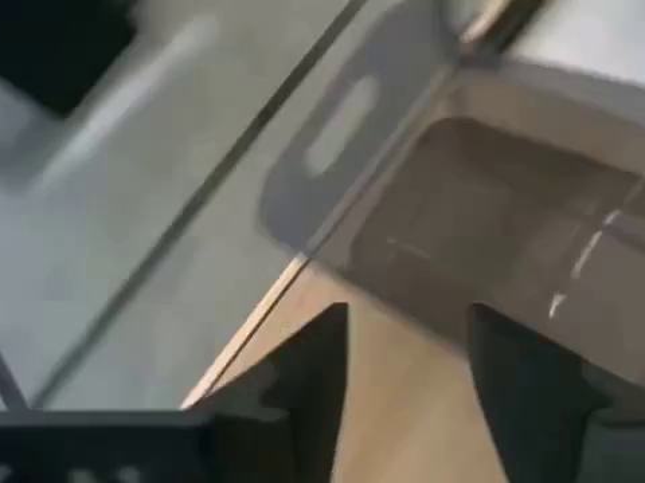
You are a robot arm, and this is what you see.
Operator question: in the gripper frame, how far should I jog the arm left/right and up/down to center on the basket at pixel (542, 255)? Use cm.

right 9.2 / down 3.8

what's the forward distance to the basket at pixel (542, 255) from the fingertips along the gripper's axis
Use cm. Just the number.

14.4

